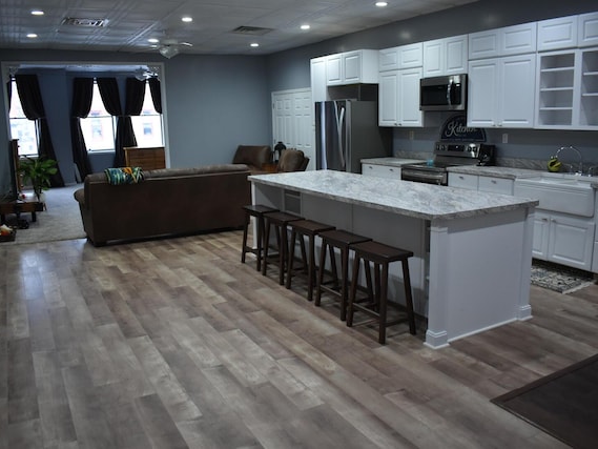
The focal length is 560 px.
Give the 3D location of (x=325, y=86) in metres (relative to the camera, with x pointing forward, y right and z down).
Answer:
(8.29, 0.39, -2.04)

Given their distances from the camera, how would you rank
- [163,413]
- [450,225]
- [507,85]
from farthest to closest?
[507,85], [450,225], [163,413]

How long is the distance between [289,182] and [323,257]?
1014mm

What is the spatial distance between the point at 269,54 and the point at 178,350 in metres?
8.27

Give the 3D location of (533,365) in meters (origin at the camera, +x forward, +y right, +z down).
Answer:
(3.24, 1.35, 0.81)

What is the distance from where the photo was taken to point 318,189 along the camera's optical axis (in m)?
4.54

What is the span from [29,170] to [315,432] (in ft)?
24.2

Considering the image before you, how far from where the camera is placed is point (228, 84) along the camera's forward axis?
10.8 metres

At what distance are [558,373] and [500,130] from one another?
3.67 meters

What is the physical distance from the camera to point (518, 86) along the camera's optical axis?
556cm

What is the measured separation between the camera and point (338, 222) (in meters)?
4.78

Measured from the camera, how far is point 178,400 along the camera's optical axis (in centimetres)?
292

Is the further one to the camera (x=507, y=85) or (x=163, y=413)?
(x=507, y=85)

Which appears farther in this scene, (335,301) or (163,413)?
(335,301)

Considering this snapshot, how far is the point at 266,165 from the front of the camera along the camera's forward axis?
10199 millimetres

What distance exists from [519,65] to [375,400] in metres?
4.02

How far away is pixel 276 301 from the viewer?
4.49 meters

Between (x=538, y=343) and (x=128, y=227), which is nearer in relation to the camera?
(x=538, y=343)

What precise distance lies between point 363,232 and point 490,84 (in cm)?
254

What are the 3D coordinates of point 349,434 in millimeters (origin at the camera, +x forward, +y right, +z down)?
(2570, 231, 963)

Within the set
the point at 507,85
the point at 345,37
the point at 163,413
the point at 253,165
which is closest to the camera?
the point at 163,413

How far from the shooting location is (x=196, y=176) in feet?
22.3

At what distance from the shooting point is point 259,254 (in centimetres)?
538
